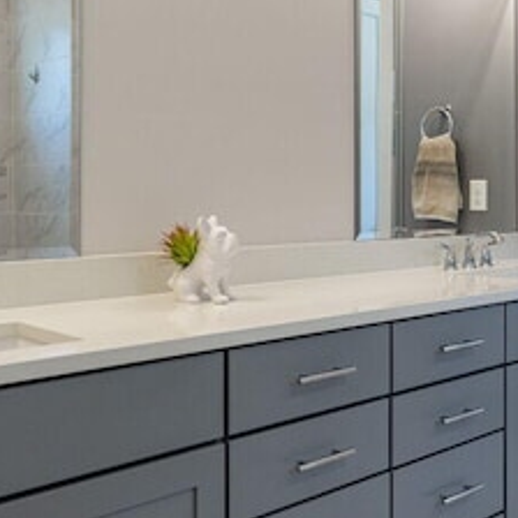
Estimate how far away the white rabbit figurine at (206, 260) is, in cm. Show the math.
Edges: (204, 216), (203, 302)
True size ≈ 18.5 cm
Apparent size = √((204 − 203)² + (302 − 216)²) = 86 px
Focal length ≈ 820 px
Depth = focal length × true size ÷ apparent size = 820 × 18.5 ÷ 86 = 176.4 cm
